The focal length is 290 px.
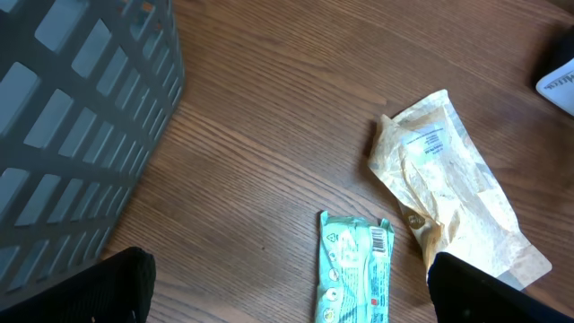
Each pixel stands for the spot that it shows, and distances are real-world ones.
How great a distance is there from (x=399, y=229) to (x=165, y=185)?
261 millimetres

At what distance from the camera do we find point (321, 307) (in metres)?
0.279

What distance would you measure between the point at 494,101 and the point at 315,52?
240 millimetres

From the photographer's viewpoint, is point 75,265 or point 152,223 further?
point 152,223

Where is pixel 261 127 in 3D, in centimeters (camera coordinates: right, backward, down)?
(-3.0, -33.0, -3.9)

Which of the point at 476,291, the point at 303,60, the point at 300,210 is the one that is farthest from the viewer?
the point at 303,60

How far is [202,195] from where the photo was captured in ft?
1.016

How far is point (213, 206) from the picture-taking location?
309 millimetres

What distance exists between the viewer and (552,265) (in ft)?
1.112

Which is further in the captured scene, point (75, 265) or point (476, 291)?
point (75, 265)

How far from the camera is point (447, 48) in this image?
0.378 meters

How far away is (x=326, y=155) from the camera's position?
0.333 m

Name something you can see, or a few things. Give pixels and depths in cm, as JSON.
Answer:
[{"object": "grey basket", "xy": [81, 117], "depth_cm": 14.7}]

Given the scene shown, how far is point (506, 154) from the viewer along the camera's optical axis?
0.359m

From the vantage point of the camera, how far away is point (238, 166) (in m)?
0.319

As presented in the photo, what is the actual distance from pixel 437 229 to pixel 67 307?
11.53 inches

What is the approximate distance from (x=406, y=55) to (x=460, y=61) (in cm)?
7.4

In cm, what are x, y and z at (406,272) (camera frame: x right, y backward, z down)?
(13.0, -31.8, 12.1)
